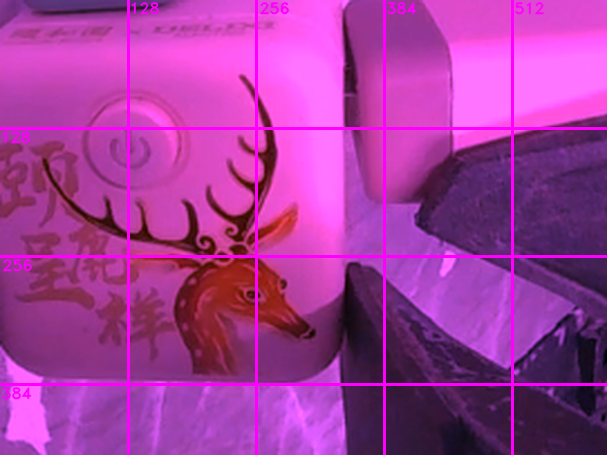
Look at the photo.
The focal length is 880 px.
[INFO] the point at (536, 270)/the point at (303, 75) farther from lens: the point at (536, 270)
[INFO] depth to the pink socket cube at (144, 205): 12 cm
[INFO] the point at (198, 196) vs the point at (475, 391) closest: the point at (475, 391)
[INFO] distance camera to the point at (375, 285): 13 cm
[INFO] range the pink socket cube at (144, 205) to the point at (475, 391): 5 cm
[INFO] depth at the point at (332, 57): 12 cm
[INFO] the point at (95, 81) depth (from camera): 12 cm
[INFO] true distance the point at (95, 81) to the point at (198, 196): 2 cm
